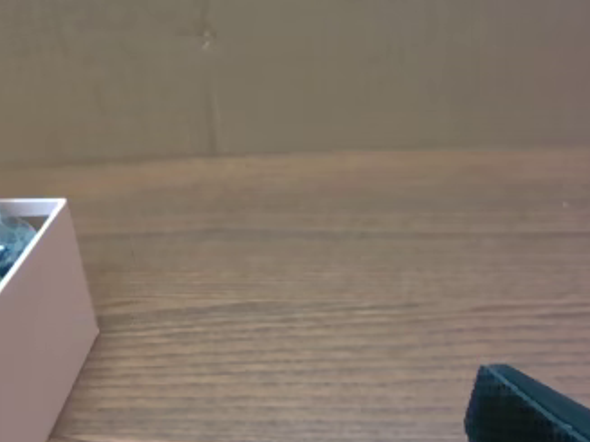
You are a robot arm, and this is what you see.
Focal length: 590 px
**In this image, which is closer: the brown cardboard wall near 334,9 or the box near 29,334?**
box

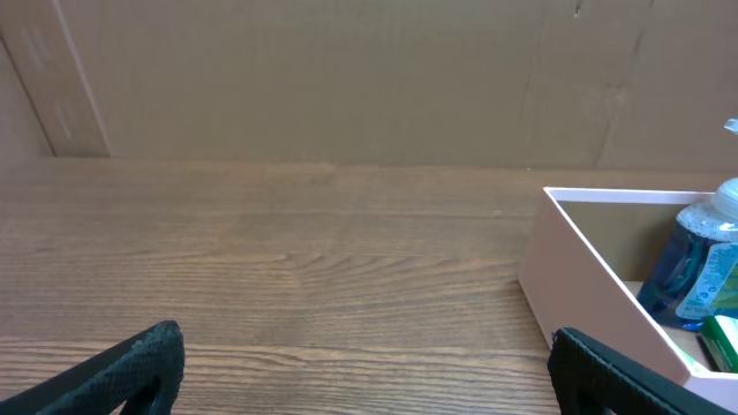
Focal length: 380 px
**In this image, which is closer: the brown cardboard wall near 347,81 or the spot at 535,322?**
spot at 535,322

